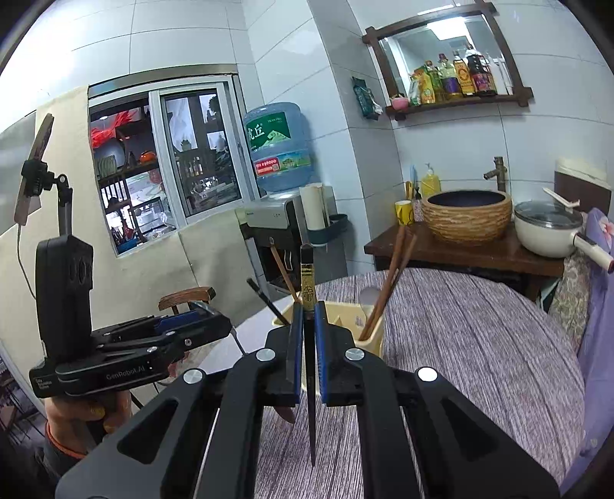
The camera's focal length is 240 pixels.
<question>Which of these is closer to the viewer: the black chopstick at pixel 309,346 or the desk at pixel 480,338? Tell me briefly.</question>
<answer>It's the black chopstick.</answer>
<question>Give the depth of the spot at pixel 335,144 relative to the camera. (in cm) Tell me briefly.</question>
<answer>The spot at pixel 335,144 sits about 92.3 cm away.</answer>
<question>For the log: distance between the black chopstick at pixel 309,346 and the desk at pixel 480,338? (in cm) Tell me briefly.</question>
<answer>They're about 41.3 cm apart.</answer>
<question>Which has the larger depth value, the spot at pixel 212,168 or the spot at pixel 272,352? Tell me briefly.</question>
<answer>That would be the spot at pixel 212,168.</answer>
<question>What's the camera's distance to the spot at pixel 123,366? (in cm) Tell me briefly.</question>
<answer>About 8.7 cm.</answer>
